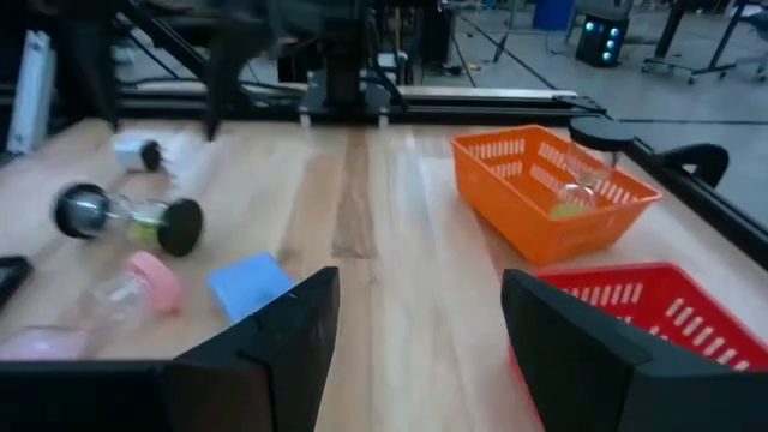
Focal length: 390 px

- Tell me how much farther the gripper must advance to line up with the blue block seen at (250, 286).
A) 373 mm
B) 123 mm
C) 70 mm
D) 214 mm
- B)
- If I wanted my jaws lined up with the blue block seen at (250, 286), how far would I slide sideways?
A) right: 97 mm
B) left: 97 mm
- B)
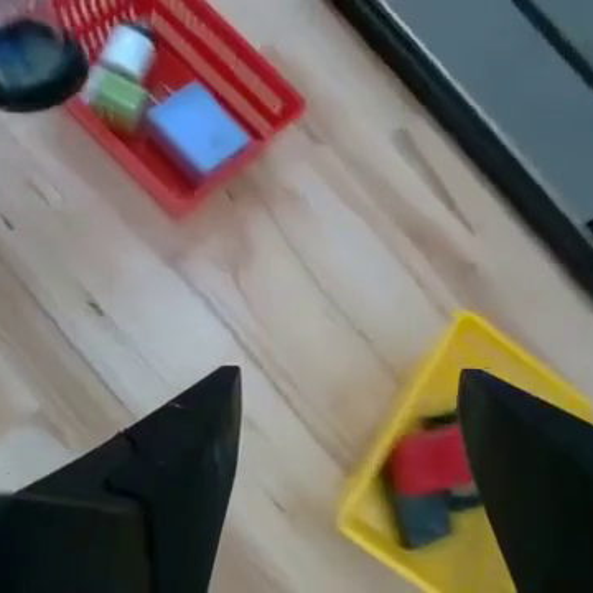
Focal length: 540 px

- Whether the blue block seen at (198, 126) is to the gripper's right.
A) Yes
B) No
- B)
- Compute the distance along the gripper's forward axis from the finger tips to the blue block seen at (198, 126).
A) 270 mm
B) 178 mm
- A)
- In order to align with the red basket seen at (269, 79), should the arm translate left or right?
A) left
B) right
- A)
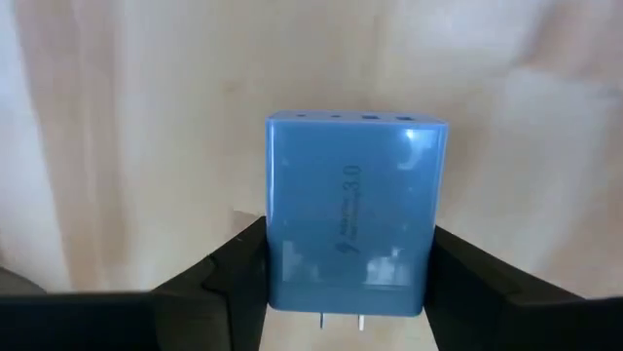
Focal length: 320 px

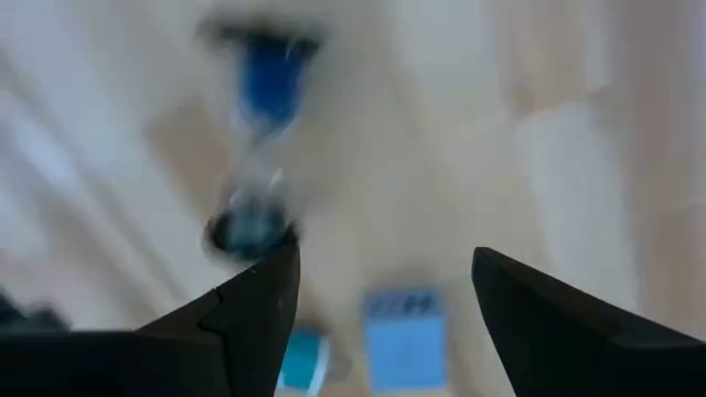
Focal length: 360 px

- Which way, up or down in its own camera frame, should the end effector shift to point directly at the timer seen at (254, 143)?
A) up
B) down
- A)
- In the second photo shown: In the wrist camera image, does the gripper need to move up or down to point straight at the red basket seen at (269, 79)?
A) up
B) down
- A)
